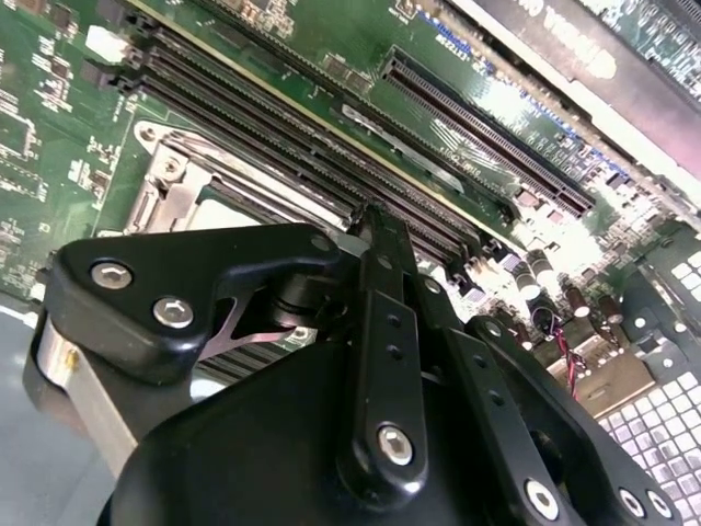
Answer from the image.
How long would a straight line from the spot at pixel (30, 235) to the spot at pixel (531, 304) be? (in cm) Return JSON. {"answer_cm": 22.4}
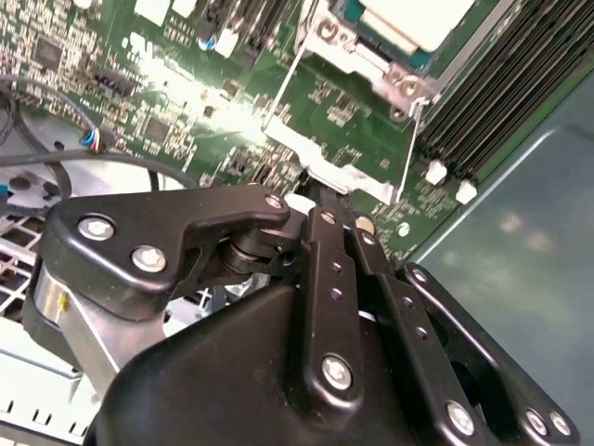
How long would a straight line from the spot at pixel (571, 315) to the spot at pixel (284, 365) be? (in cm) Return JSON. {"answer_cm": 19.0}
